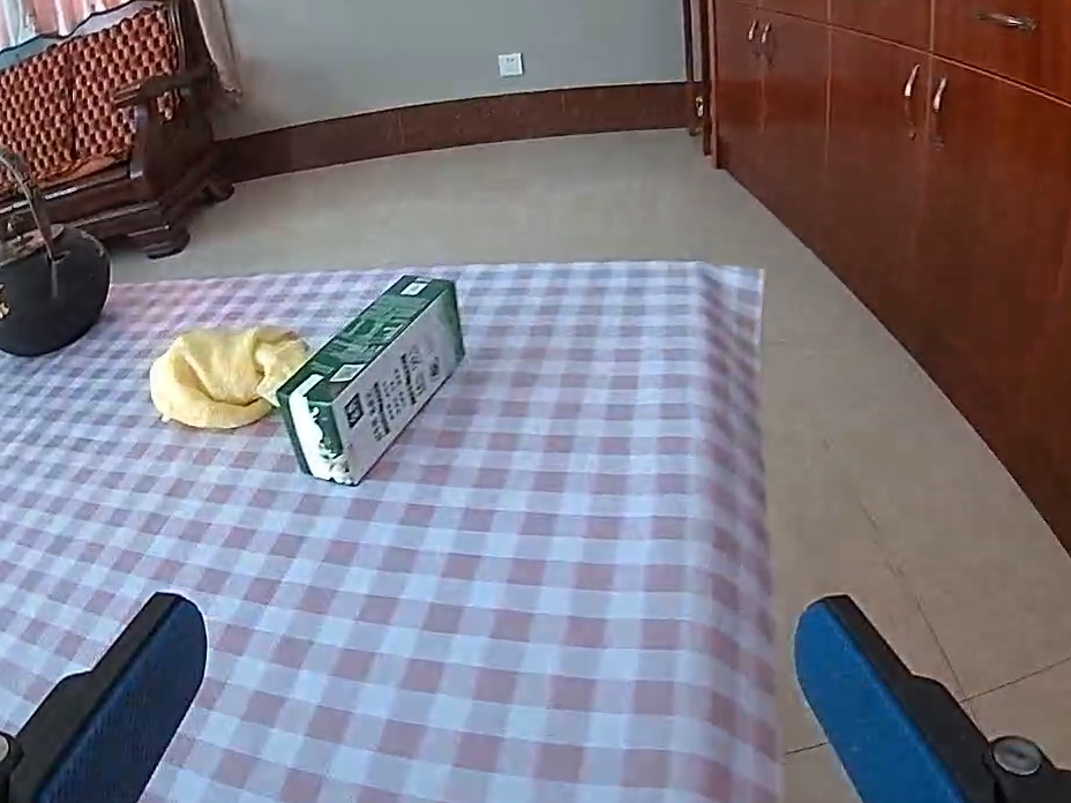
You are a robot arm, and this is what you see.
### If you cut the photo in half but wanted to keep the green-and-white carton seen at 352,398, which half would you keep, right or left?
left

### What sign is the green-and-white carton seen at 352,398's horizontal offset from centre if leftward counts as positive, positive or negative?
positive

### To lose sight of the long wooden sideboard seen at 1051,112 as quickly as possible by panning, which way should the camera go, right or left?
left

